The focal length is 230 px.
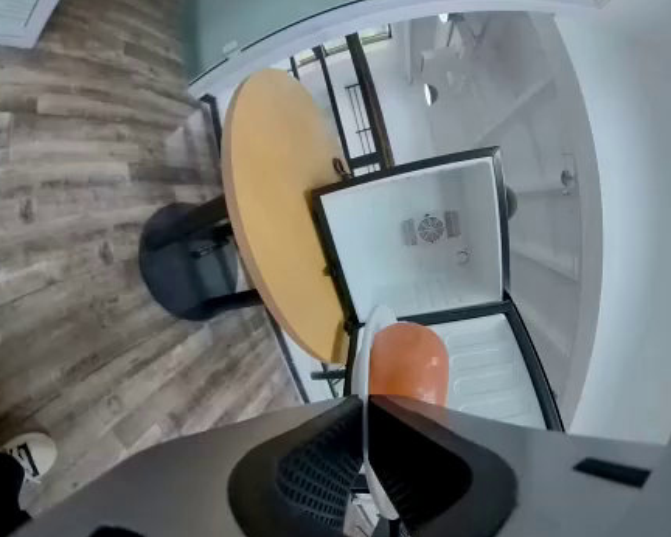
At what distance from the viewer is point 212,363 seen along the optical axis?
1.014 meters

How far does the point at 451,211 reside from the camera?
2.245 ft

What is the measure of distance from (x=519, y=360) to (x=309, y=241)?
0.564 metres

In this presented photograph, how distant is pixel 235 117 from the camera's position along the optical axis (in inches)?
14.68

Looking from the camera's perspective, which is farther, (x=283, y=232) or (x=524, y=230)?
(x=524, y=230)

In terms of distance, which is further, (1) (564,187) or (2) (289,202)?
(1) (564,187)

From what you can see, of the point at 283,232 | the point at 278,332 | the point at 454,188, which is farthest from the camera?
the point at 278,332

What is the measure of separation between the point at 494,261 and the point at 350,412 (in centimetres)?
61.4

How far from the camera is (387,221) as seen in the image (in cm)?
75.4

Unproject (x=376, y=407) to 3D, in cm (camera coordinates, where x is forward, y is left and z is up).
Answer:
(9.2, -1.7, -6.1)

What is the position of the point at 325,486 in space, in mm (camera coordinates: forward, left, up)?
(71, 6, -86)

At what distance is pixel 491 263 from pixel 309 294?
48.7 centimetres

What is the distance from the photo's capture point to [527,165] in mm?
2643

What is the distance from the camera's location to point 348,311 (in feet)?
2.280

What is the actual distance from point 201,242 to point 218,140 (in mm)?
706

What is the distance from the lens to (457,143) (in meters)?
3.434

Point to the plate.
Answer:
(367,349)

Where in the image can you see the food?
(410,360)

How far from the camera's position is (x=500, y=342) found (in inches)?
17.60
